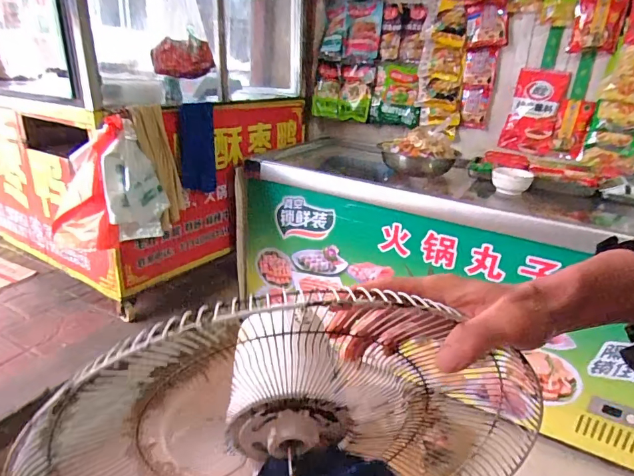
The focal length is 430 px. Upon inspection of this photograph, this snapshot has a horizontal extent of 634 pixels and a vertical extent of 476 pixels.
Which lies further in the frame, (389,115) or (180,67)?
(389,115)

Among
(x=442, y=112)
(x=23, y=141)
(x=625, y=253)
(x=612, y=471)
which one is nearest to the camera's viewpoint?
(x=625, y=253)

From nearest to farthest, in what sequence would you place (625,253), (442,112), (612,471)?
1. (625,253)
2. (612,471)
3. (442,112)

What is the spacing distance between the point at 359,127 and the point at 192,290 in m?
1.10

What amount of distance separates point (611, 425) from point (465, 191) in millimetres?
910

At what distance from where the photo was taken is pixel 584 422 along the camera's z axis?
4.604ft

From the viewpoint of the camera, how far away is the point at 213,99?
1848 mm

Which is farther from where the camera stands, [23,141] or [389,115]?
[389,115]

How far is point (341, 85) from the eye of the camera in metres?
2.05

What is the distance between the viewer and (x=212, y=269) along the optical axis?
5.926 ft

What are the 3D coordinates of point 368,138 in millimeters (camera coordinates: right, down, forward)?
(254, -489, 2100)

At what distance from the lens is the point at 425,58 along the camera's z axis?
181.3 centimetres

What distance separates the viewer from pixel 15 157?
162.2 centimetres

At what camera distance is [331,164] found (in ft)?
6.58

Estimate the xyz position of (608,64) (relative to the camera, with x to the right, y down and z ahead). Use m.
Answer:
(1.067, -0.635, 1.565)

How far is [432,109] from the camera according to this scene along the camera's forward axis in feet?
6.19

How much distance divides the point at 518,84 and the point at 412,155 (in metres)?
0.55

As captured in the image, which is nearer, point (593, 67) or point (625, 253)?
point (625, 253)

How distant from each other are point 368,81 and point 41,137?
52.98 inches

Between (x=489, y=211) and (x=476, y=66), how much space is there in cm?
73.9

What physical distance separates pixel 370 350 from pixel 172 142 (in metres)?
1.37

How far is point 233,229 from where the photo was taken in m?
1.89

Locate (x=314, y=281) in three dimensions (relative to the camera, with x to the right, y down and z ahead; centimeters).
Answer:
(-0.9, 17.4, 173.4)
